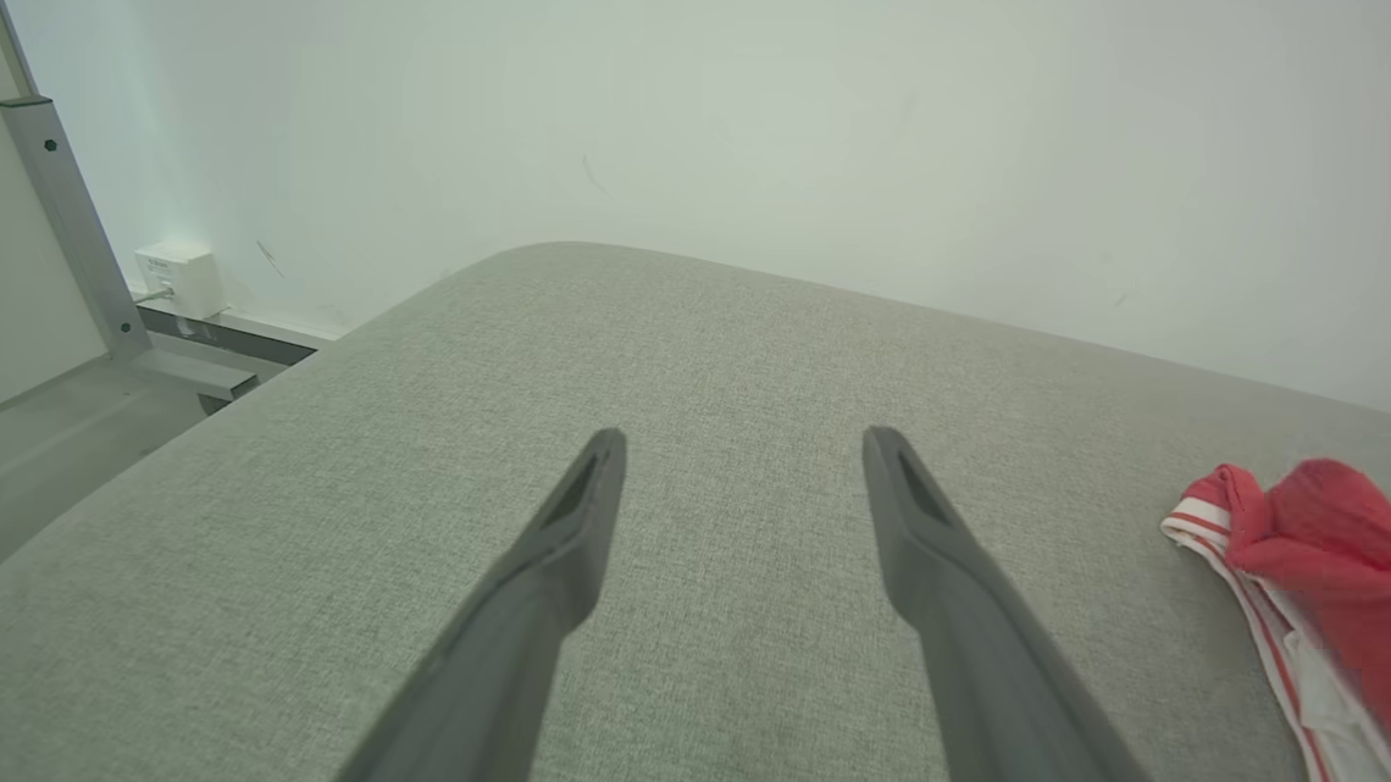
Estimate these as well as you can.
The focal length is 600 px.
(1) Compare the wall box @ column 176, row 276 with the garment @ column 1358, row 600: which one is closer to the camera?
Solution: The garment, by the look of it.
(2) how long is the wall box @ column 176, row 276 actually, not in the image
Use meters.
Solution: I'd guess 0.110 m.
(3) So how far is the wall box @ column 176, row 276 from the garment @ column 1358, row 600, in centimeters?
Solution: I get 117.0 cm.
